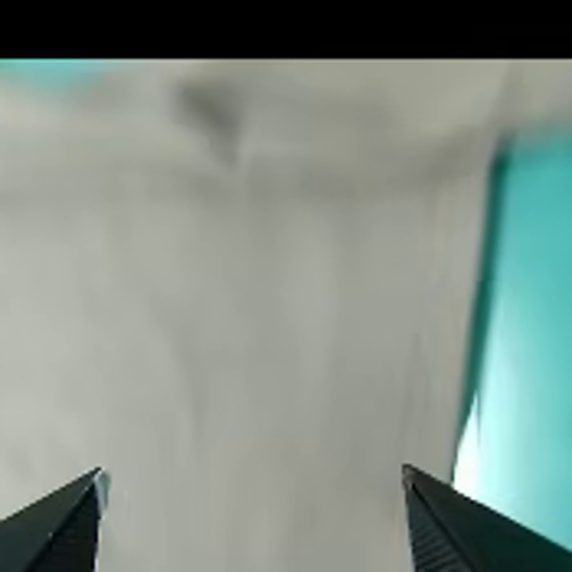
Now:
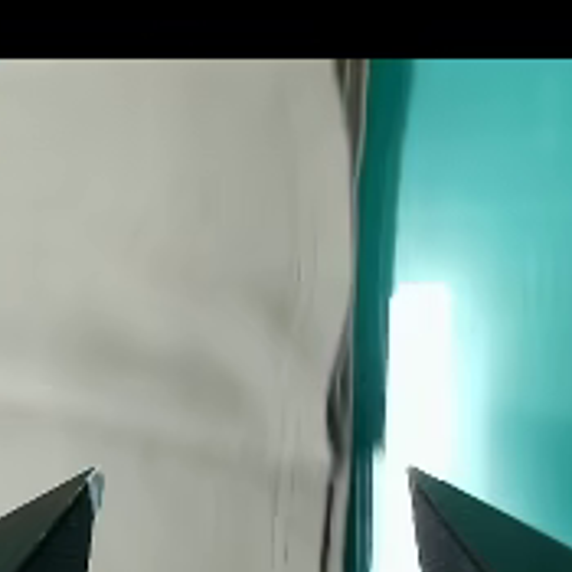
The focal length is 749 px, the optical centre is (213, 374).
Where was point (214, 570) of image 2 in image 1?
[319, 459]
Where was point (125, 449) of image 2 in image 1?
[231, 363]
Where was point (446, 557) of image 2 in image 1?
on the gripper
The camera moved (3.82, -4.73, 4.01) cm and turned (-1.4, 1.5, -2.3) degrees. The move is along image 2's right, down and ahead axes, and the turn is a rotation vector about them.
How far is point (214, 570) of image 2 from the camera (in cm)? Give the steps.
Match in image 1: (319, 459)
Lens distortion: small
Corrected for the turn = (319, 459) rotated by (1.4, -1.5, 2.3) degrees = (296, 444)
Shift in y = 444 - 570 = -126 px
Pixels from centre = 444 - 374 = 70 px
Depth = (focal length × move down - pixels from centre × move ahead) / shift = (749 × (-4.73) - 70 × 4.01) / (-126) = (-3542.77 - 280.7) / (-126) = -3823.47 / (-126) = 30.3 cm
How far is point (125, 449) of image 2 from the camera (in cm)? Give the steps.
Match in image 1: (231, 363)
Lens distortion: small
Corrected for the turn = (231, 363) rotated by (1.4, -1.5, 2.3) degrees = (212, 345)
Shift in y = 345 - 449 = -104 px
Pixels from centre = 345 - 374 = -29 px
Depth = (focal length × move down - pixels from centre × move ahead) / shift = (749 × (-4.73) - (-29) × 4.01) / (-104) = (-3542.77 - (-116.29)) / (-104) = -3426.48 / (-104) = 32.9 cm
